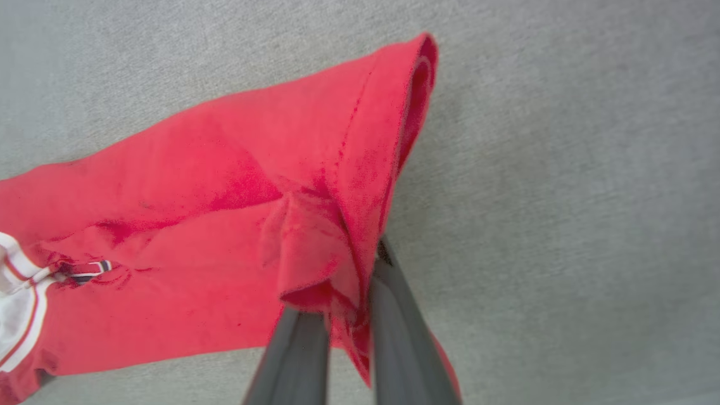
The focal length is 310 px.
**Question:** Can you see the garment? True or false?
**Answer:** True.

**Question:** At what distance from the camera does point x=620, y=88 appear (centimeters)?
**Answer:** 13.8 centimetres.

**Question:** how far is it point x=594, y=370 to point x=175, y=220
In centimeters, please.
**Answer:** 23.7 centimetres.

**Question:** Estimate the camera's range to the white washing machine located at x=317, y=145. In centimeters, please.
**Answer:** White washing machine not visible.

